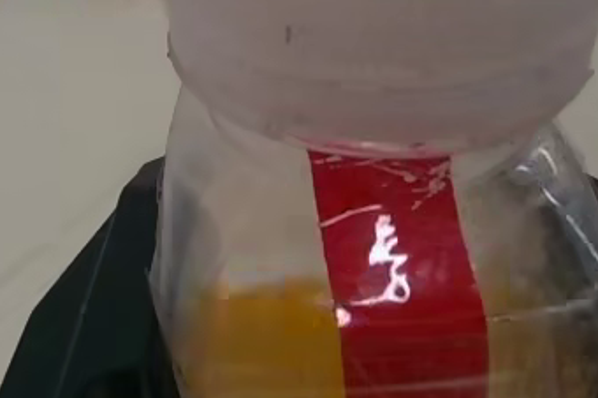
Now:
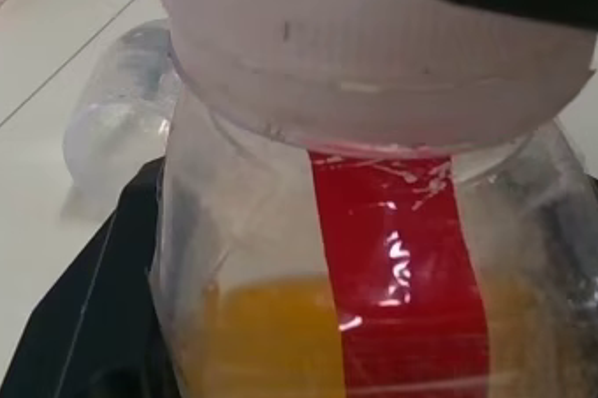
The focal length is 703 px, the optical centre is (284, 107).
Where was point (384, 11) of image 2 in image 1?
moved
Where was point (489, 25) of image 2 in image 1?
moved
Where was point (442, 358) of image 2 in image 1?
on the gripper
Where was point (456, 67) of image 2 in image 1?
moved
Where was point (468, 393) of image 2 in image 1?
on the gripper
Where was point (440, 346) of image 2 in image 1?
on the gripper
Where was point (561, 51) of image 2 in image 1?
on the gripper
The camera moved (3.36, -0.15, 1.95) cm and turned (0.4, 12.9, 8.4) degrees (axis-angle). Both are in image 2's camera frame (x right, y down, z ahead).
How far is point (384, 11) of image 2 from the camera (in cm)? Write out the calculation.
Match in image 1: it moved, so can't triangulate
Depth by eye ≈ 5.4 cm
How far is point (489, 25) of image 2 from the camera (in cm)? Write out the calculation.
Match in image 1: it moved, so can't triangulate
Depth by eye ≈ 5.5 cm
